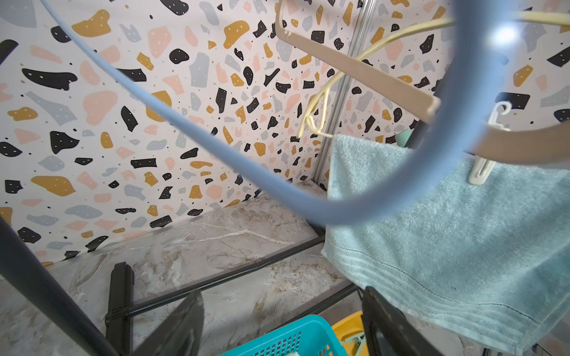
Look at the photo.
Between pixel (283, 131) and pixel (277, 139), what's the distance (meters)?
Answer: About 0.036 meters.
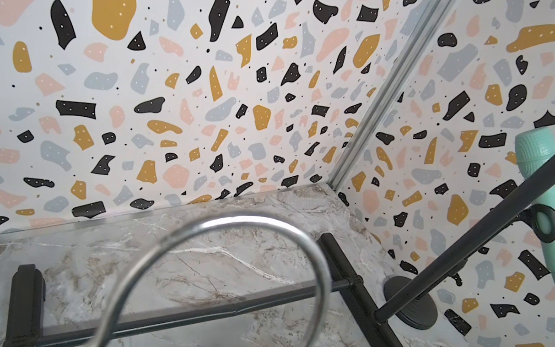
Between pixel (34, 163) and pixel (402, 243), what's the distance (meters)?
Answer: About 0.815 meters.
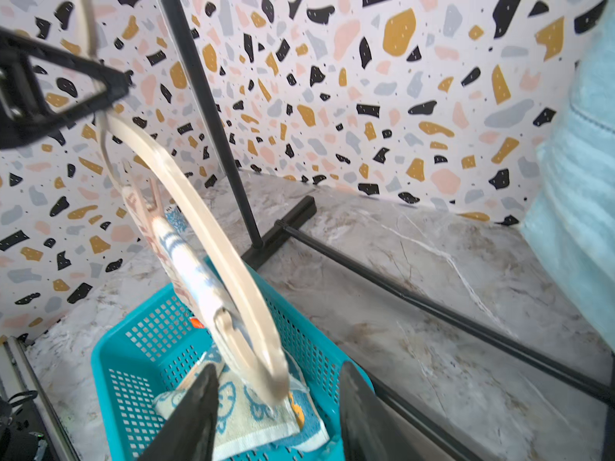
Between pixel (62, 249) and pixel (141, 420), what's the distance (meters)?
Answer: About 0.495 meters.
